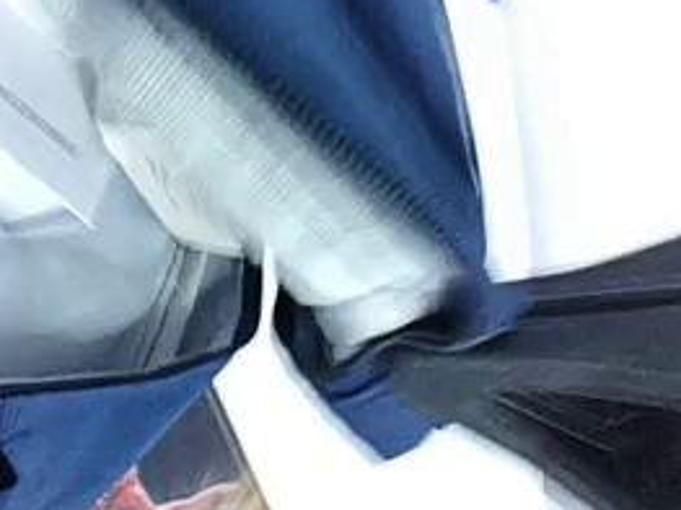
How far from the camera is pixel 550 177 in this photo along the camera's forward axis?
83.4 centimetres

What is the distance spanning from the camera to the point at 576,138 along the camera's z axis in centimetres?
82.6

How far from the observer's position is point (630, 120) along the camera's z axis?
2.635 ft

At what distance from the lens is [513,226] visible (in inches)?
30.94

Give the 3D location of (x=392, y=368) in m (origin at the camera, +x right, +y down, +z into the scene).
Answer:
(0.010, 0.021, 0.164)

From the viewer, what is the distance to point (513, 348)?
155 millimetres

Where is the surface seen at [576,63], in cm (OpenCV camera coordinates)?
(23.6, -18.5, 84.0)

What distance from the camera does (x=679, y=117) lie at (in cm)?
77.9

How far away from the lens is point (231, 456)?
37.3cm

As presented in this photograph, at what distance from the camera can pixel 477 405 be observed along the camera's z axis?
0.546 feet

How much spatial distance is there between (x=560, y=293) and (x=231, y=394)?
248 millimetres

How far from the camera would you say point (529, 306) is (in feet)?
0.517

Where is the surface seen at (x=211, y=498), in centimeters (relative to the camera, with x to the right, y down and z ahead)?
(-5.2, 10.1, 35.4)
